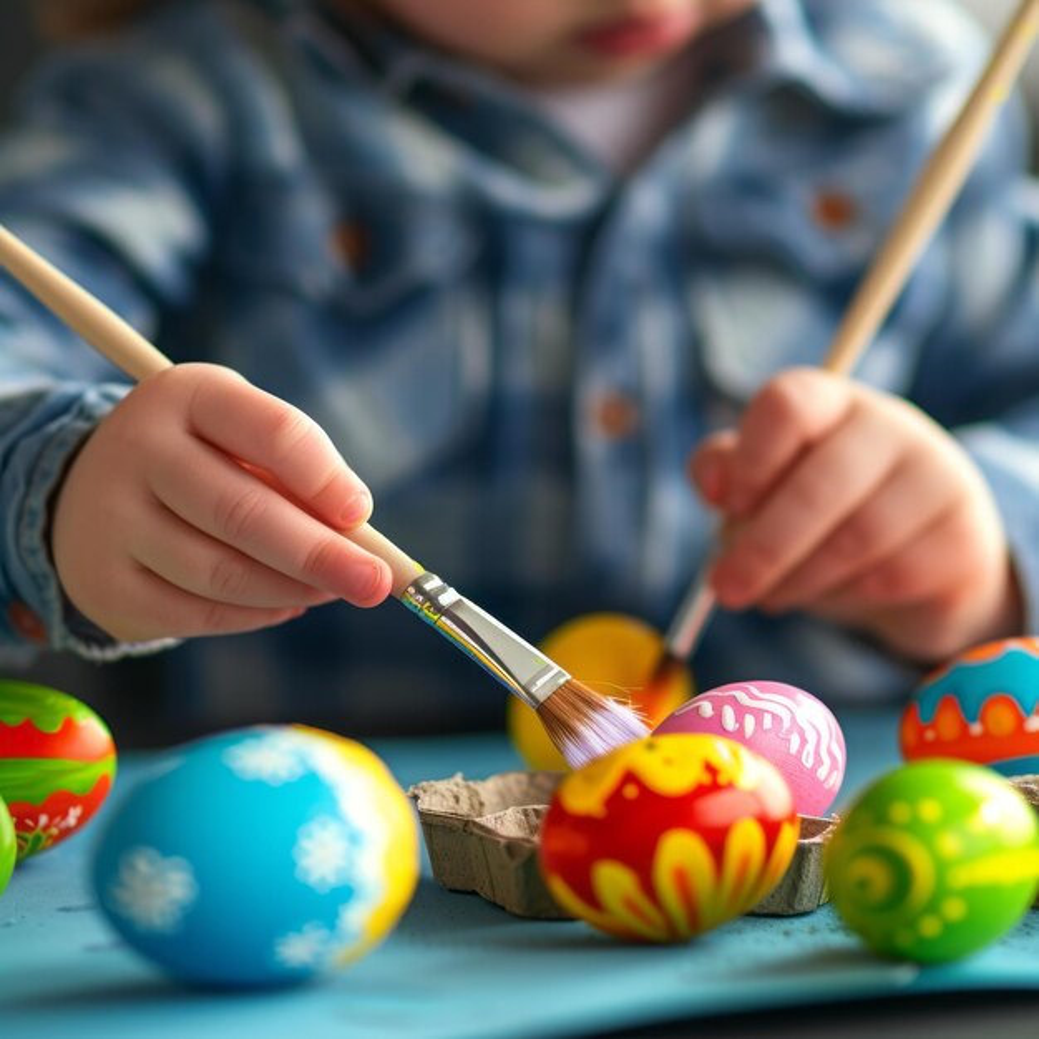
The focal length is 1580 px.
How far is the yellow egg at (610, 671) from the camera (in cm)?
78.6
